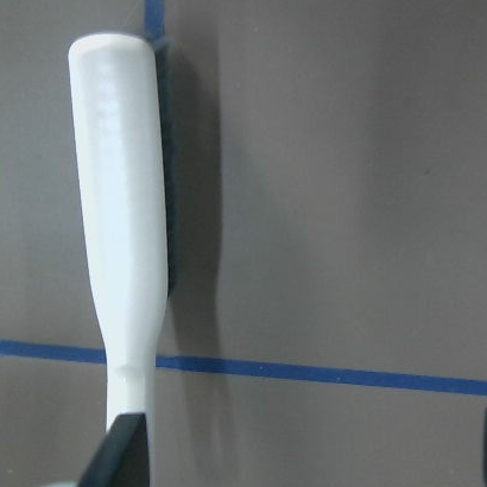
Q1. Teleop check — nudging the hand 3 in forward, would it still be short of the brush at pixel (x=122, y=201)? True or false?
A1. True

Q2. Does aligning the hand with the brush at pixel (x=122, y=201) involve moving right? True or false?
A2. False

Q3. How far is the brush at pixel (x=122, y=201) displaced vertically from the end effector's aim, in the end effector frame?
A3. Up: 2.4 in

